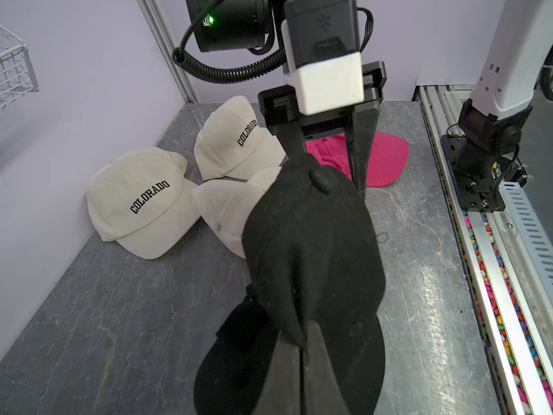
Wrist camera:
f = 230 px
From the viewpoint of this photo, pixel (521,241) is 36 centimeters away.
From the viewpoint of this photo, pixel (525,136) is 48 centimeters away.
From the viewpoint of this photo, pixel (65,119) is 49 centimeters away.
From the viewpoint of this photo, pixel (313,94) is 13 centimeters away.
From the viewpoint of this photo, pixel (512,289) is 33 centimeters away.
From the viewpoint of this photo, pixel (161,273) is 44 centimeters away.
